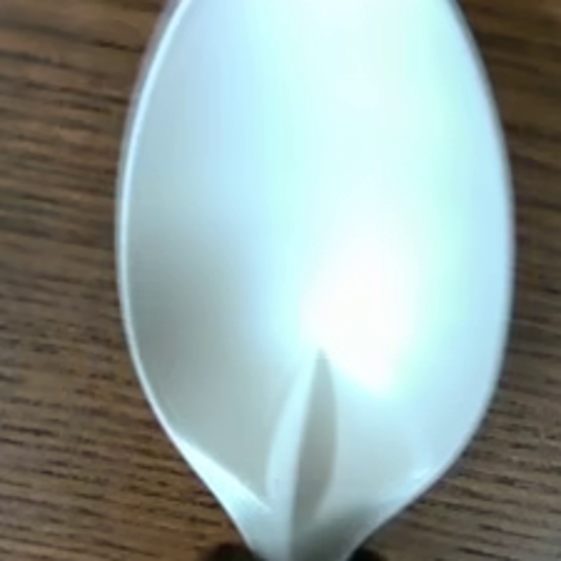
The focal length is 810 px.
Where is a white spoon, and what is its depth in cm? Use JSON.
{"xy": [317, 238], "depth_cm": 8.4}
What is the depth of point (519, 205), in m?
0.085
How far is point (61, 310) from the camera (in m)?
0.091
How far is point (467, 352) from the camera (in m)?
0.087
